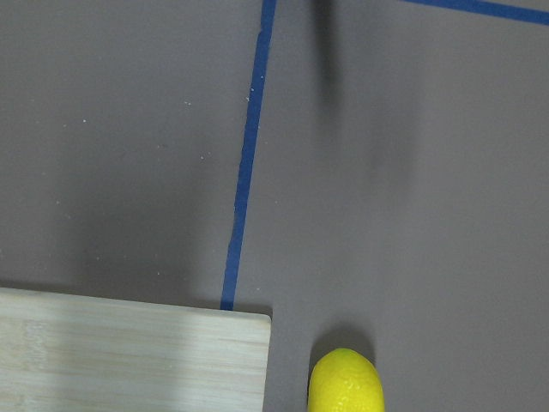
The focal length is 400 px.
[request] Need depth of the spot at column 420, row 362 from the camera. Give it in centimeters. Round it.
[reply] 32
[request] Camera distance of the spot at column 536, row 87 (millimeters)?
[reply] 310
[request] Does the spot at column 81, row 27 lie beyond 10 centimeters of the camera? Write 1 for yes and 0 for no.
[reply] 1
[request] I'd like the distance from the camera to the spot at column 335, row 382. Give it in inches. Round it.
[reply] 11
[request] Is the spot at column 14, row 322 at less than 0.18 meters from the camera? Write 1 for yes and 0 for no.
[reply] 0
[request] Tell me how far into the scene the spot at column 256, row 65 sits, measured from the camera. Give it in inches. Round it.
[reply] 12
